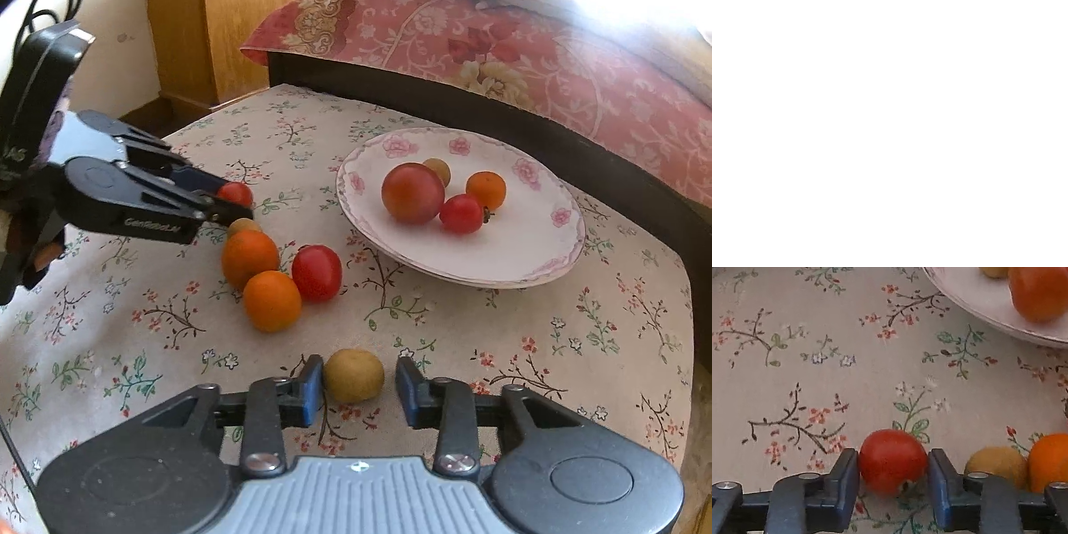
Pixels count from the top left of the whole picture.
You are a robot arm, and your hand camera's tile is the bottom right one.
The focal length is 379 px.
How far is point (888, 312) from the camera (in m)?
0.25
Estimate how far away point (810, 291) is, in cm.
26.8
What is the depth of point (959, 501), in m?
0.10
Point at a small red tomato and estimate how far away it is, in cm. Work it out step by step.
Location: (892, 461)
Edge pixels: (871, 433), (907, 484)
Span in the image = √((907 - 871)² + (484 - 433)²) = 62 px
Actual span ≈ 2.5 cm
Depth = focal length · actual span / span in the image = 379 · 2.5 / 62 = 15.3 cm
